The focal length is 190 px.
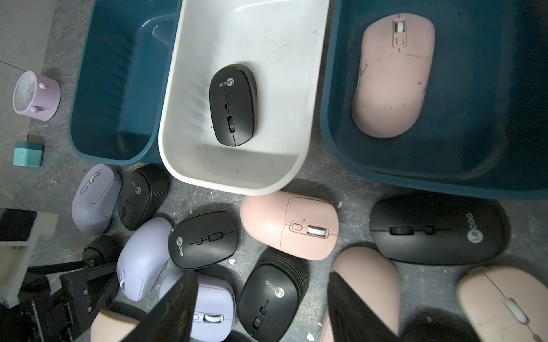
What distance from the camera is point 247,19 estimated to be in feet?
0.851

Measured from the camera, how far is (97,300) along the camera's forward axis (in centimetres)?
24.7

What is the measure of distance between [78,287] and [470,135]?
43.8 centimetres

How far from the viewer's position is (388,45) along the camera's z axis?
0.173 m

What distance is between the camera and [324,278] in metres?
0.205

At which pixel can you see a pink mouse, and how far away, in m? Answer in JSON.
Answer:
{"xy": [391, 83], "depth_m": 0.168}

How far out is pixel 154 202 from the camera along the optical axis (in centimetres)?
26.8

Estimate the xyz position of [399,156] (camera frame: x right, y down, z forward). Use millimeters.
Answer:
(134, -13, 190)

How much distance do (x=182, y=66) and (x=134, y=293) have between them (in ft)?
0.916

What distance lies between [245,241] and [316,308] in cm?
10.2

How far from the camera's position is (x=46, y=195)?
1.233ft

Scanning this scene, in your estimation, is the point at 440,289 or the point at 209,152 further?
the point at 209,152

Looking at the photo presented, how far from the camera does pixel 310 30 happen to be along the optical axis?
230mm

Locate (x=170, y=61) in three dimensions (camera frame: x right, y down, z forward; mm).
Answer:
(-104, -114, 214)

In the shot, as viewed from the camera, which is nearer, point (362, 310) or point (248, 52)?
point (362, 310)

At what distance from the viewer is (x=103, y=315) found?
0.277 m

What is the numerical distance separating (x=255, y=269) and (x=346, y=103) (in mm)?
195

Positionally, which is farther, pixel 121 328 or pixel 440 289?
pixel 121 328
